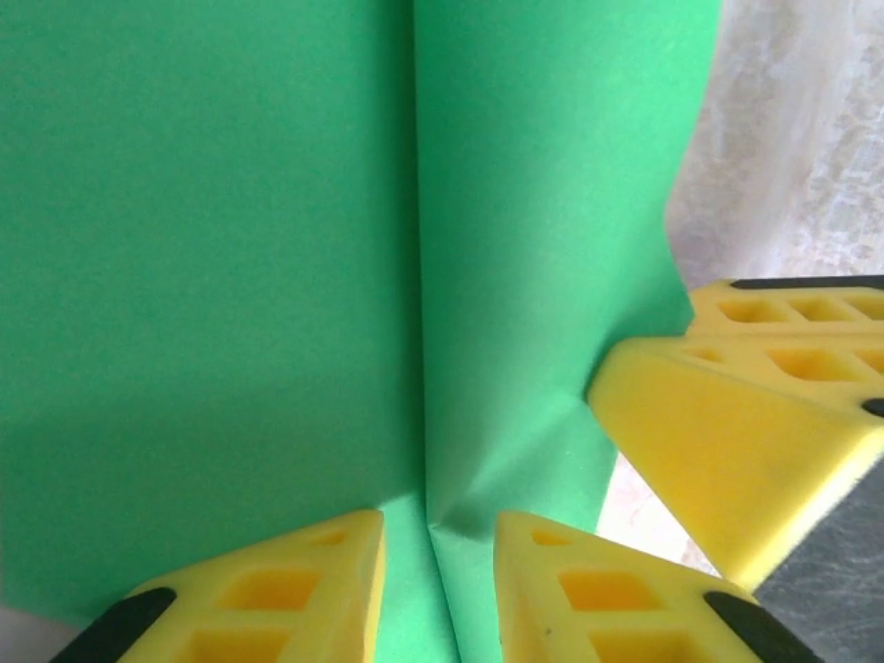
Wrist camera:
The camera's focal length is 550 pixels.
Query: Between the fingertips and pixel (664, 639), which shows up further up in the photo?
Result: the fingertips
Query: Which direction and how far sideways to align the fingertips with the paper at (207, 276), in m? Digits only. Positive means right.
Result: -0.026
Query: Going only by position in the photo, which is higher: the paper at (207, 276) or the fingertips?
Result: the paper at (207, 276)
